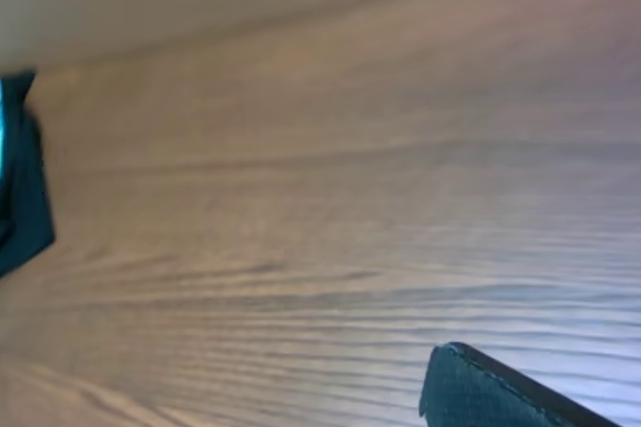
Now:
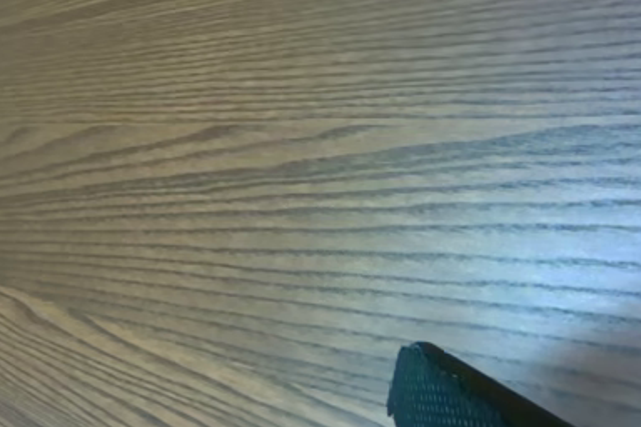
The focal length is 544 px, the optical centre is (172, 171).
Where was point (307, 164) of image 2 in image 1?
[339, 296]
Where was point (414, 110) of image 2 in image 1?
[414, 265]
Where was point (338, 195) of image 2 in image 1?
[360, 319]
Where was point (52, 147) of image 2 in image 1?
[128, 268]
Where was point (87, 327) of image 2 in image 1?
[152, 414]
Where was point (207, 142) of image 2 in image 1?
[262, 275]
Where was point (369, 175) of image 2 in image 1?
[383, 307]
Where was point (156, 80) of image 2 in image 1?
[222, 226]
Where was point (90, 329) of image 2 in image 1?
[155, 415]
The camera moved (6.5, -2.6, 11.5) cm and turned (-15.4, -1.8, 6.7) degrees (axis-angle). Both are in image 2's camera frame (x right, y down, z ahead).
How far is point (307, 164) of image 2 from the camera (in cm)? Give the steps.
Match in image 1: (339, 296)
Lens distortion: small
Without the rotation = (339, 296) rotated by (15.4, 1.8, -6.7) degrees = (359, 127)
Parallax in x = 359 - 307 = 52 px
Pixels from centre = 359 - 172 = 187 px
Depth = (focal length * move right - pixels from centre * move ahead) / parallax = (544 * 6.5 - 187 * 11.5) / 52 = (3536 - 2150.5) / 52 = 1385.5 / 52 = 26.6 cm
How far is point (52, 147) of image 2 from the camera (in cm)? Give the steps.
Match in image 1: (128, 268)
Lens distortion: small
Without the rotation = (128, 268) rotated by (15.4, 1.8, -6.7) degrees = (149, 124)
Parallax in x = 149 - 52 = 97 px
Pixels from centre = 149 - 172 = -23 px
Depth = (focal length * move right - pixels from centre * move ahead) / parallax = (544 * 6.5 - (-23) * 11.5) / 97 = (3536 - (-264.5)) / 97 = 3800.5 / 97 = 39.2 cm
